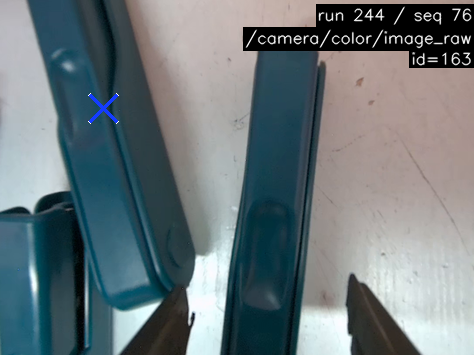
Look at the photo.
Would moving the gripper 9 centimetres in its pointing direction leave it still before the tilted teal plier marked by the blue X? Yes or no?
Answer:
no
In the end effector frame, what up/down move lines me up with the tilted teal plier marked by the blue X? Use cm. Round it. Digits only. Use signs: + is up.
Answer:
5
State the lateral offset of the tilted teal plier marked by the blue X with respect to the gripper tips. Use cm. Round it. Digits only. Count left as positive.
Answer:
7
